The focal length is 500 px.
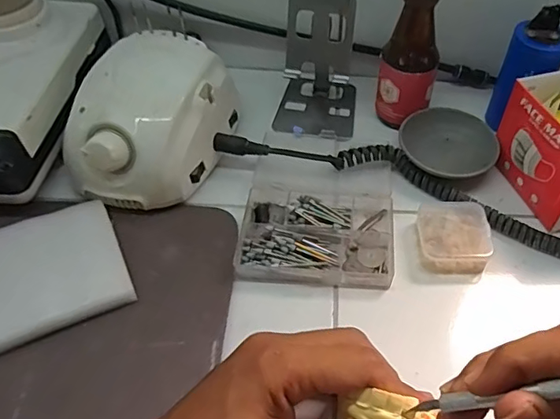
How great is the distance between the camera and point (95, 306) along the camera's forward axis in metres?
0.361

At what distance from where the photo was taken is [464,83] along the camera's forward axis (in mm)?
515

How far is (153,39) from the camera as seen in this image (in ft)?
1.462

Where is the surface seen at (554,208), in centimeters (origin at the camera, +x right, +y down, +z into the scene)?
(22.3, -0.1, 37.9)

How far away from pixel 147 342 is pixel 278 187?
6.10 inches

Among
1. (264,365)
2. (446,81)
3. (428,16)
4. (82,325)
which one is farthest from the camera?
(446,81)

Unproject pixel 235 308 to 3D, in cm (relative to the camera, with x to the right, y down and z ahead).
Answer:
(-3.0, 7.0, 36.2)

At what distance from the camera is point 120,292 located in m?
0.367

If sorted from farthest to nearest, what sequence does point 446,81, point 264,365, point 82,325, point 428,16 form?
point 446,81 > point 428,16 > point 82,325 > point 264,365

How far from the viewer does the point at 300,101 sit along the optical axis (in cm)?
51.5

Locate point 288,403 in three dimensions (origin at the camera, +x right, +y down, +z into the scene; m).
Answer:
(0.005, 0.097, 0.253)

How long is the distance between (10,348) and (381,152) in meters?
0.305

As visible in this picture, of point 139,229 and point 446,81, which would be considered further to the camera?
point 446,81

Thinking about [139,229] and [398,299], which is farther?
[139,229]

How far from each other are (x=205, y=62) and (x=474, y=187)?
25.6cm

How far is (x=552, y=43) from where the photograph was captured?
0.409 meters

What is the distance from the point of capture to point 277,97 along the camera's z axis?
0.512 meters

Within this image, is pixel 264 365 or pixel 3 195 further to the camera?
pixel 3 195

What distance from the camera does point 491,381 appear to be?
20.5 cm

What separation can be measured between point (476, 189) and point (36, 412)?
36.2 centimetres

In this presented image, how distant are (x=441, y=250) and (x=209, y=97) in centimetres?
22.6

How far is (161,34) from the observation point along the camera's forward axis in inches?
17.60

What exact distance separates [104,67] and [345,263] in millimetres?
246
